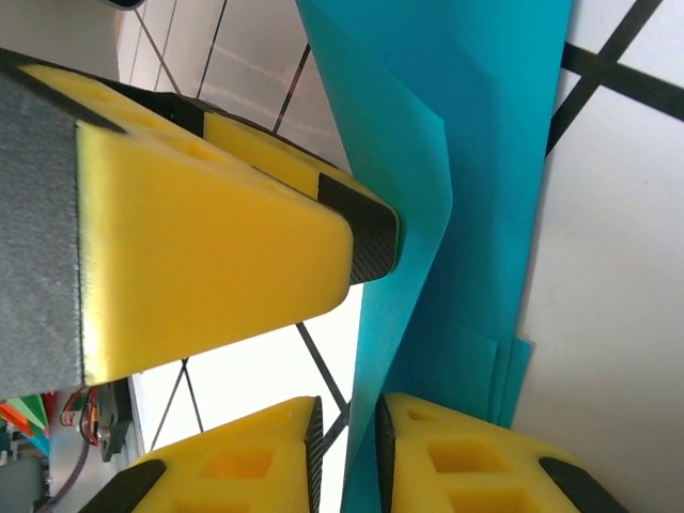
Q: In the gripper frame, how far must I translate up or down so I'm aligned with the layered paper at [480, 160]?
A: 0.05 m up.
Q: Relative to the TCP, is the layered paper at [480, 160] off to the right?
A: Yes.
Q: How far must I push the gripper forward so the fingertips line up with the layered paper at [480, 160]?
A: About 0.02 m.
